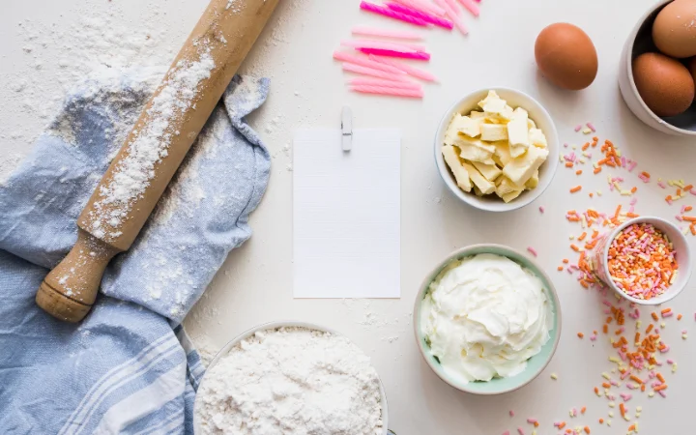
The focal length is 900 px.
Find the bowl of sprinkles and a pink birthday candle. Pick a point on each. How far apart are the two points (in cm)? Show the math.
Bowl of sprinkles: pixel (644, 260), depth ~ 72.4 cm
Pink birthday candle: pixel (384, 44), depth ~ 75.1 cm
Gap across the image ~ 27.4 cm
Depth gap = 75.1 - 72.4 = 2.7 cm
Total distance = sqrt(gap across the image**2 + depth gap**2) = sqrt(27.4**2 + 2.7**2) = 27.5 cm
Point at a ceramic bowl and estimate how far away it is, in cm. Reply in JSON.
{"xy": [531, 362], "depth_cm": 71.0}
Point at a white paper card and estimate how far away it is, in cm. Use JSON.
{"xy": [347, 214], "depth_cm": 74.8}
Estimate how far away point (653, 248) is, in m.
0.73
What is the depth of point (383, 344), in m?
0.75
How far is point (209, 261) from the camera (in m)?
0.72
